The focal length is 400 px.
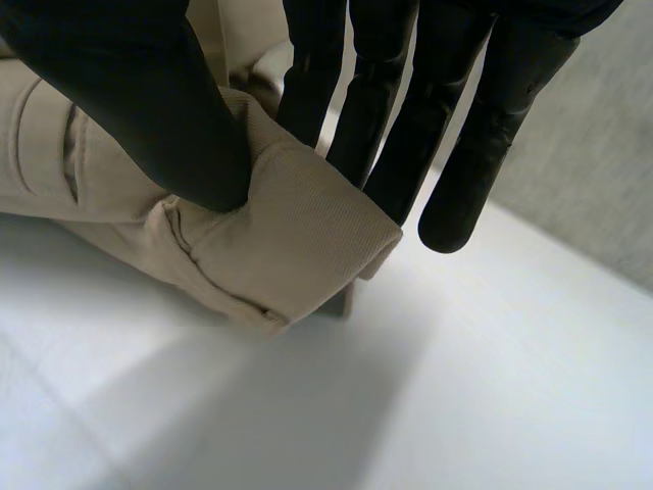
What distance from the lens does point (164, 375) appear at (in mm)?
274

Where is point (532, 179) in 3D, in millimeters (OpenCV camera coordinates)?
(279, -83, 532)

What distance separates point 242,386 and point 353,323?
11.1 cm

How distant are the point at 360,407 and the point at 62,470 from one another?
187 mm

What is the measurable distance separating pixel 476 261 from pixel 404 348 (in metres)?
0.167

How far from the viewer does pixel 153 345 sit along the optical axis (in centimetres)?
28.7

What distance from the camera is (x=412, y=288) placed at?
1.306ft

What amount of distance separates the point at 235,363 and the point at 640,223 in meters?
0.504

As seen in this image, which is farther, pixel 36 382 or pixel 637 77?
pixel 637 77

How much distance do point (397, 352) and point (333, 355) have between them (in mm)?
57

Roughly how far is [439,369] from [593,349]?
179 millimetres

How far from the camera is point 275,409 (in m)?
0.277

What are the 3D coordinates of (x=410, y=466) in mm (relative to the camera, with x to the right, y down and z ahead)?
(60, 152, 271)

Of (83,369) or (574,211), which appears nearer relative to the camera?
(83,369)

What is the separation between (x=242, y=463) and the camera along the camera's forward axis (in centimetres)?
24.6

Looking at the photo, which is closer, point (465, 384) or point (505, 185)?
point (465, 384)

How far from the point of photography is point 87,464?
8.89 inches

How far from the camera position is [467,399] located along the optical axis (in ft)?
1.046

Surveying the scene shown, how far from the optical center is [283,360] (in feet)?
1.000

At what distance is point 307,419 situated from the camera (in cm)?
27.8

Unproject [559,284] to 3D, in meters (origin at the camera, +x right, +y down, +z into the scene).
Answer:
(0.273, 0.049, 0.461)
